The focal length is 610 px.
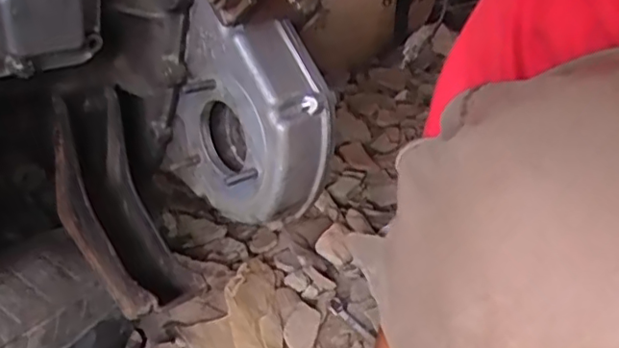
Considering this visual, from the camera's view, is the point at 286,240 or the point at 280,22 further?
the point at 286,240

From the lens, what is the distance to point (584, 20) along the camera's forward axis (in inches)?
9.62

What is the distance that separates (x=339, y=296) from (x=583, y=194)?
590mm

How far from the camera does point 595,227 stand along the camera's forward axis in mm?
138

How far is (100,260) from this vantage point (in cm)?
55.0

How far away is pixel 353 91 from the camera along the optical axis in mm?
1137

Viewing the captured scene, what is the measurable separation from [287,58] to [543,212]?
1.344ft

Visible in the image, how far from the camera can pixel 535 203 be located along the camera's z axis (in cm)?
14.7

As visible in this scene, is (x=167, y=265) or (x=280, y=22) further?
(x=167, y=265)

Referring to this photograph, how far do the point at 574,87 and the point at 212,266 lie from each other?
59.9 cm

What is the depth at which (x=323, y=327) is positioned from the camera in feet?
2.217

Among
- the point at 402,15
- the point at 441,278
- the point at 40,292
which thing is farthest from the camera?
the point at 402,15

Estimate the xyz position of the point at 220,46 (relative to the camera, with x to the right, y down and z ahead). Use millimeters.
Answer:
(-74, -106, 506)

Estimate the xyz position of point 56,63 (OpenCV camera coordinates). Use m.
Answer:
(-0.197, -0.086, 0.473)

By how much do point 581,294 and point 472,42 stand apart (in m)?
0.206

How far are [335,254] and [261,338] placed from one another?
174 mm

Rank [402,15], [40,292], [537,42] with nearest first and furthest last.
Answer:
[537,42] → [40,292] → [402,15]

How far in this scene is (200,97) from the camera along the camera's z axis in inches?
20.49

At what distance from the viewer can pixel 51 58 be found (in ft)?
1.500

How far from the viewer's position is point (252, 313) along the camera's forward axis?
668 millimetres

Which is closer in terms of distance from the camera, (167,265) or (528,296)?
(528,296)

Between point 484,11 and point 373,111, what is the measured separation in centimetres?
78.1

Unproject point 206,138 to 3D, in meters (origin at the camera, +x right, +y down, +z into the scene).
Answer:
(-0.095, -0.032, 0.560)
